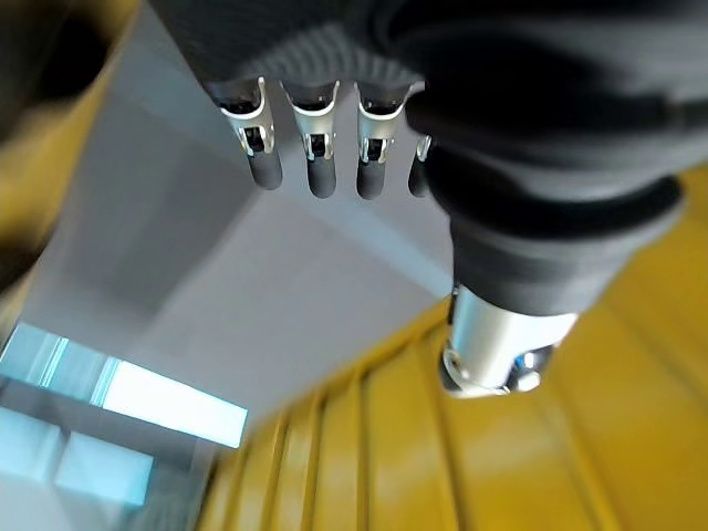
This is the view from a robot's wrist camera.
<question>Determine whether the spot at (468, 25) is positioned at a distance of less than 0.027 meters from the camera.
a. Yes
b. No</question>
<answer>b.</answer>
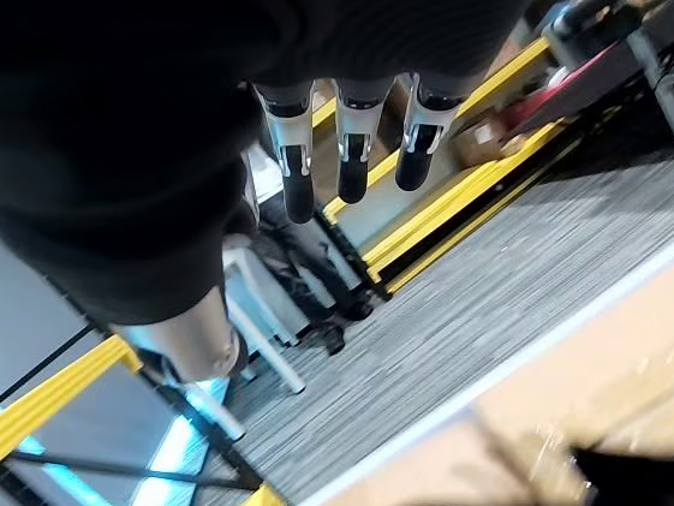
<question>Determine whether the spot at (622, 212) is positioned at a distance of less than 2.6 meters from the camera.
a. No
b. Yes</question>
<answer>b.</answer>
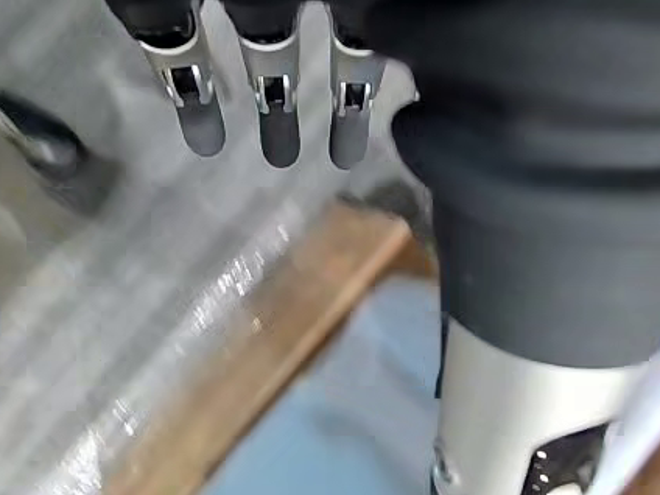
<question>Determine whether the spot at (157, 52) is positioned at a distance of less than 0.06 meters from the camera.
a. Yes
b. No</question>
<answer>b.</answer>
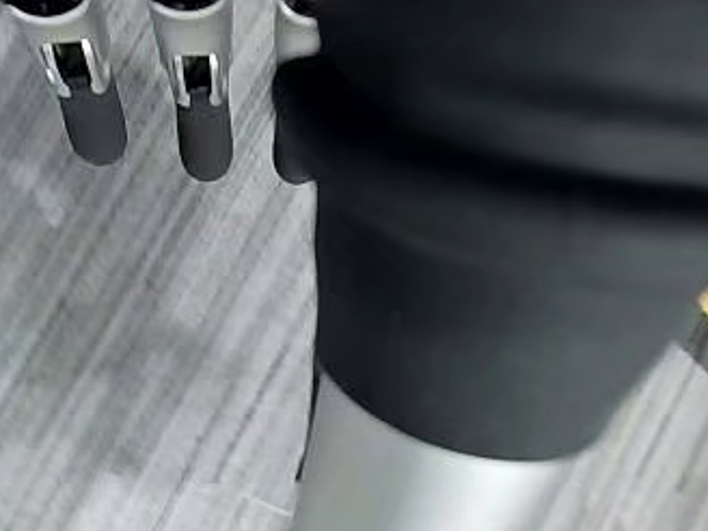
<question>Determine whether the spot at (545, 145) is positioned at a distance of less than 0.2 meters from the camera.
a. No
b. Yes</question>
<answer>b.</answer>
